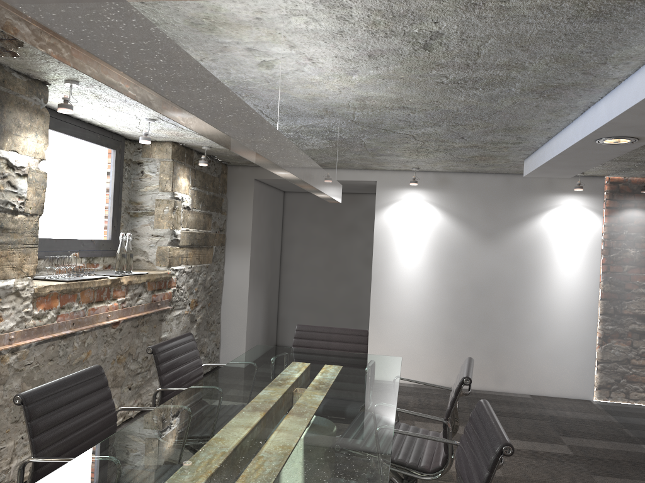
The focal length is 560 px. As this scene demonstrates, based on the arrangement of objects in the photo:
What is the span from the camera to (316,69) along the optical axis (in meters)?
2.49

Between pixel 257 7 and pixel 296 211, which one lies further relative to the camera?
pixel 296 211

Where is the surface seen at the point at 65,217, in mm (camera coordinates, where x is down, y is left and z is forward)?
(-167, 1772, 3846)

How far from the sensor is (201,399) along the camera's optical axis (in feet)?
7.50

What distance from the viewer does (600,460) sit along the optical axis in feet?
12.4

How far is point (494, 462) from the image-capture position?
62.3 inches

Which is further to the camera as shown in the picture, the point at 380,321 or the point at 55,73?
the point at 380,321

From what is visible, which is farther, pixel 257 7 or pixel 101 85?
pixel 101 85

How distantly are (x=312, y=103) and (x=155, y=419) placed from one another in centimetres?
187

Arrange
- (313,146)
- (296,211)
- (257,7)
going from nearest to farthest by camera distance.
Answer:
(257,7) → (313,146) → (296,211)

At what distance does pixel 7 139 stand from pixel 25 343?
1.02 metres

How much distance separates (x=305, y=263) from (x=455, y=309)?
2.29m

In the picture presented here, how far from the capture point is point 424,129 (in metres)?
3.63

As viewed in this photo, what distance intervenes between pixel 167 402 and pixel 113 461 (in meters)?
0.60

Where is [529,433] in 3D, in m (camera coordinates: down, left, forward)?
(1.47, -1.58, 4.28)

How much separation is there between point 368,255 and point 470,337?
1.94 m

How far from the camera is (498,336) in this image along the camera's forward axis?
18.0ft

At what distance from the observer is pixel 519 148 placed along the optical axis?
13.6ft

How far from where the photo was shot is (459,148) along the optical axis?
4269 mm

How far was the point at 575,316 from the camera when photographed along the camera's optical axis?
5375 mm

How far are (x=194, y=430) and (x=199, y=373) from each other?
1.18 m

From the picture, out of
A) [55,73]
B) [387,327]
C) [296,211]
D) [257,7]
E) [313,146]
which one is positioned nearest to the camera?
[257,7]

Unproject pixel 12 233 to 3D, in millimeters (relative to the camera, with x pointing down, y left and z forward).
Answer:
(-43, 1554, 2798)
